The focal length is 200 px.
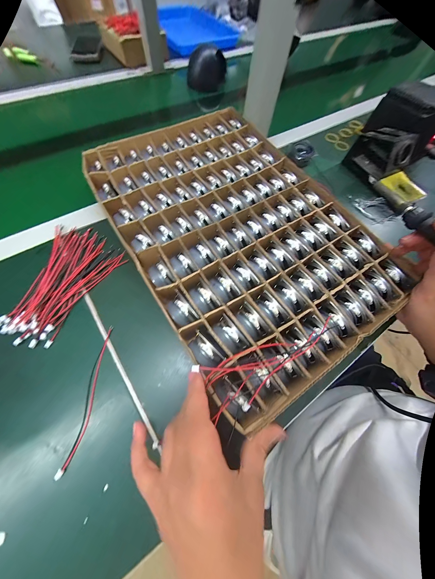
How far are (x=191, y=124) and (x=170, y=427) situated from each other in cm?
46.3

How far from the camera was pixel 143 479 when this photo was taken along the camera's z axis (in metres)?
0.17

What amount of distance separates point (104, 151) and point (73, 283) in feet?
0.74

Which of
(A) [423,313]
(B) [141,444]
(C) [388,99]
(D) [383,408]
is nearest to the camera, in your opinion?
(B) [141,444]

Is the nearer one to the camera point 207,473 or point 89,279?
point 207,473

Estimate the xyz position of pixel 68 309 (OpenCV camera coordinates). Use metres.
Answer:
(-0.199, 0.026, 0.262)

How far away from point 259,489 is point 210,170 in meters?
0.40

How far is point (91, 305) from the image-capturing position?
268 mm

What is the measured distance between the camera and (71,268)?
0.28m

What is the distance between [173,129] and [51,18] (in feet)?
2.85

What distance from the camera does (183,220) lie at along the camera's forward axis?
0.906 ft

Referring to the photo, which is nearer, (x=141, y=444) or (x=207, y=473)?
(x=207, y=473)

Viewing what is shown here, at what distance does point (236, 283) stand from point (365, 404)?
25.7cm

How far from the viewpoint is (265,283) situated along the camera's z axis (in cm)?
24.0

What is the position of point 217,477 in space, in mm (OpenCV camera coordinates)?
(0, 134, 141)

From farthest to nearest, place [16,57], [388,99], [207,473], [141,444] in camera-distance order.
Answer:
1. [16,57]
2. [388,99]
3. [141,444]
4. [207,473]

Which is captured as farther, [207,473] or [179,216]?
[179,216]

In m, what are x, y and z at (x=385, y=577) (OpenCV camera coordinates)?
(0.112, 0.192, 0.131)

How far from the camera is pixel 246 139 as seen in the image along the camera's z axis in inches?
14.18

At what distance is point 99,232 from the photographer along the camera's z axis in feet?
1.02

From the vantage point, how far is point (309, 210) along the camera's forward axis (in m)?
0.30

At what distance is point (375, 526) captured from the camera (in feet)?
0.50

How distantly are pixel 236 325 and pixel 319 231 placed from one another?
195mm
